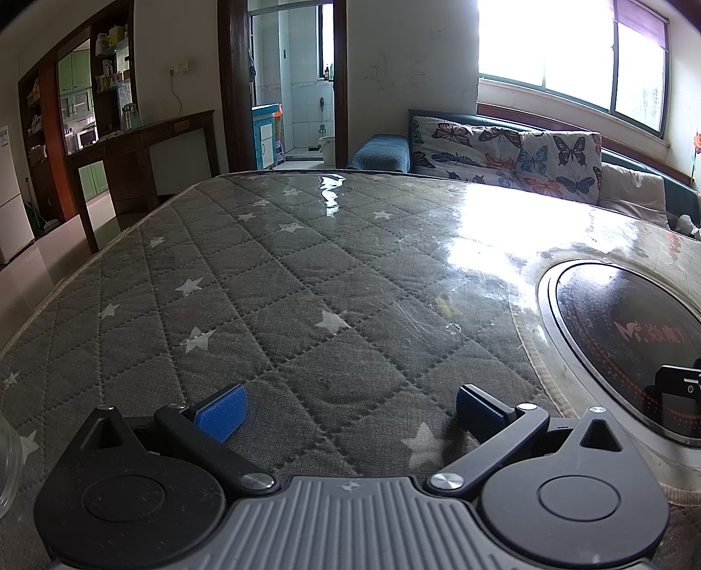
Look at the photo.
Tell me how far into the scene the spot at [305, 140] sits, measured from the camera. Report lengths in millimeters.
About 3561 mm from the camera.
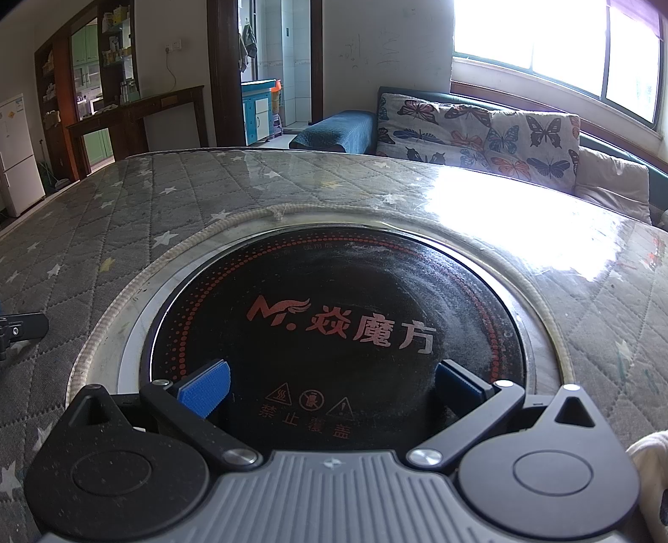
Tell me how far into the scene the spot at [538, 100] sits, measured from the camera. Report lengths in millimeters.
About 1729 mm from the camera.
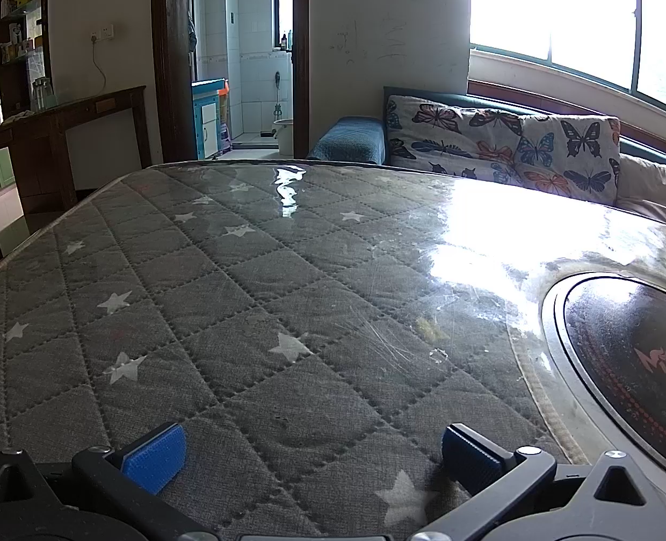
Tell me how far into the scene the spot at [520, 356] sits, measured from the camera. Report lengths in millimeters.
About 199 mm from the camera.
